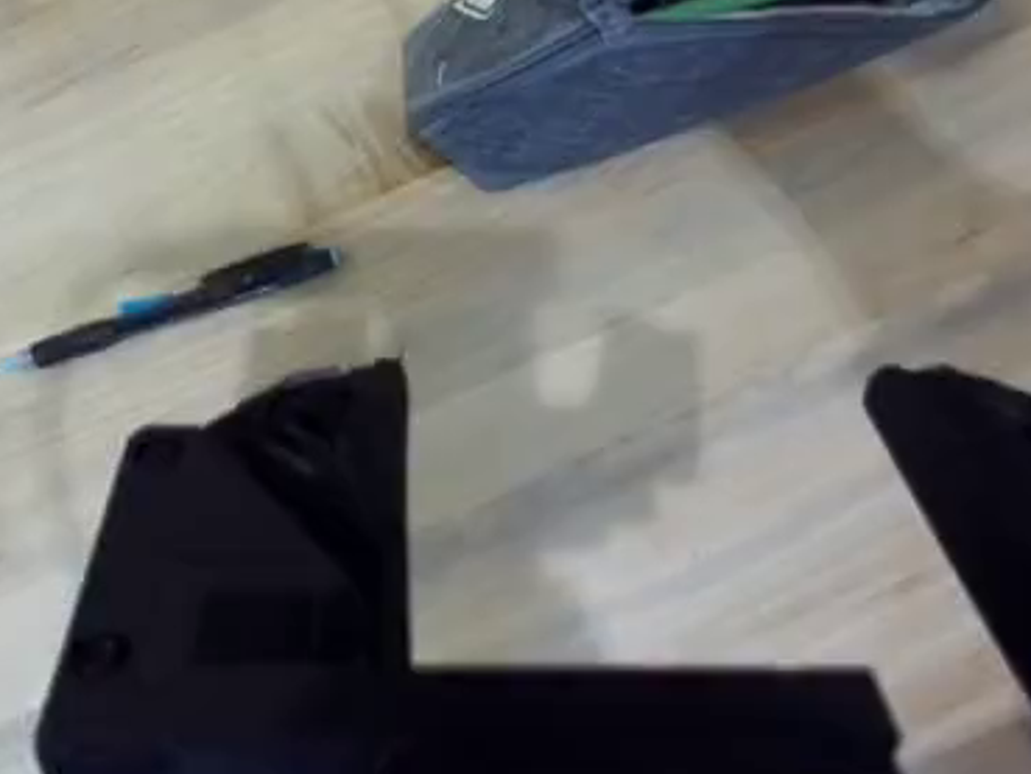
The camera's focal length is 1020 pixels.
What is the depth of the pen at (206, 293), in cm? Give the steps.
Actual size ≈ 14.3 cm
Edges: (6, 359), (335, 251)
Size in pixels = √((335 − 6)² + (359 − 251)²) = 346 px
Distance = focal length × actual size ÷ size in pixels = 1020 × 14.3 ÷ 346 = 42.2 cm
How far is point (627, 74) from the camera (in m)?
0.363
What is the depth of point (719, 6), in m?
0.417
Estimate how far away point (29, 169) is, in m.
0.421
